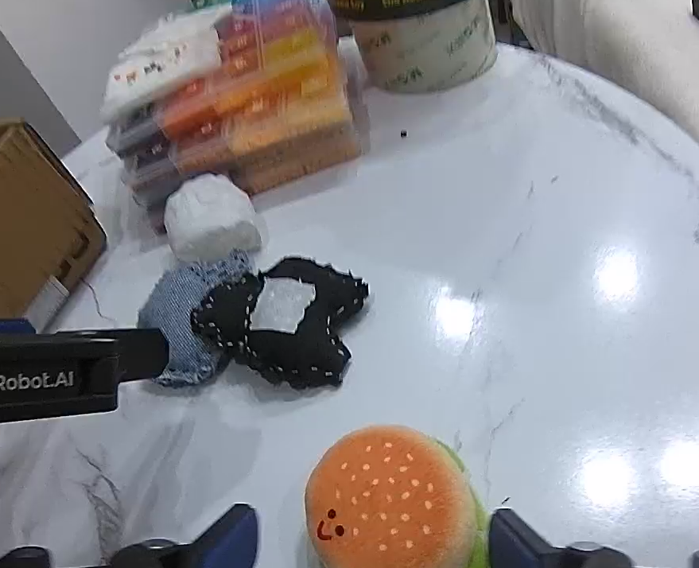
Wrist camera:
distance camera to the spot at pixel x=215, y=177 = 11.8 inches
distance between the spot at pixel x=572, y=499 and the spot at pixel x=183, y=357 = 6.5 inches
estimated depth of the spot at pixel x=544, y=152 = 11.0 inches
Distance (the spot at pixel x=83, y=55, the spot at pixel x=535, y=509) = 47.7 inches
lens-to-spot at pixel x=183, y=357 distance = 9.7 inches
